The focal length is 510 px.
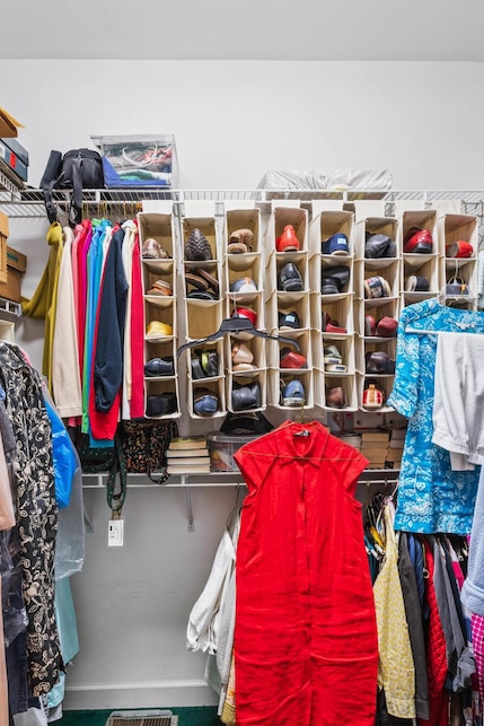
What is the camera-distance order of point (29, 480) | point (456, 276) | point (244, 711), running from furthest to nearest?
point (456, 276), point (244, 711), point (29, 480)

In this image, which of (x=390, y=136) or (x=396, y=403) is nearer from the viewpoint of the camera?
(x=396, y=403)

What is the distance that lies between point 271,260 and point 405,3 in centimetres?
117

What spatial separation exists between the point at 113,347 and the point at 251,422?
0.68 meters

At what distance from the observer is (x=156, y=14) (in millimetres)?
2220

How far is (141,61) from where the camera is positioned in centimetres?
252

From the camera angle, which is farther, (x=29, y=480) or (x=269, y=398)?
(x=269, y=398)

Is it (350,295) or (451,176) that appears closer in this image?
(350,295)

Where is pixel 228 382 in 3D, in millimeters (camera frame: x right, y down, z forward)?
(-57, 83, 2117)

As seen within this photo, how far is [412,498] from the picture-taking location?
206cm

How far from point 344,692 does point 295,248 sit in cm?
173

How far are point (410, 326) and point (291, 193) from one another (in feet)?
2.49

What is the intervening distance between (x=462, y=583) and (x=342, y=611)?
1.67 ft

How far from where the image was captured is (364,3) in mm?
2206

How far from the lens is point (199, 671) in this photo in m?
2.45

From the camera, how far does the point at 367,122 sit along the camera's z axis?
258 centimetres

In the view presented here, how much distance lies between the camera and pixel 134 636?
246cm

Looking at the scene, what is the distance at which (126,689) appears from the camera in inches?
94.8

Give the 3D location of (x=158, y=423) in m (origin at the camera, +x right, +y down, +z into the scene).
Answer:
(-0.37, 0.27, 2.25)

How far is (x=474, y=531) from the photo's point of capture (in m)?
1.45

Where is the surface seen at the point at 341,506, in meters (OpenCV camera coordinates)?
(0.38, 0.55, 1.95)

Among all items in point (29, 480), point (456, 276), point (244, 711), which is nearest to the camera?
point (29, 480)

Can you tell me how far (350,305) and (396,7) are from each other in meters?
1.25
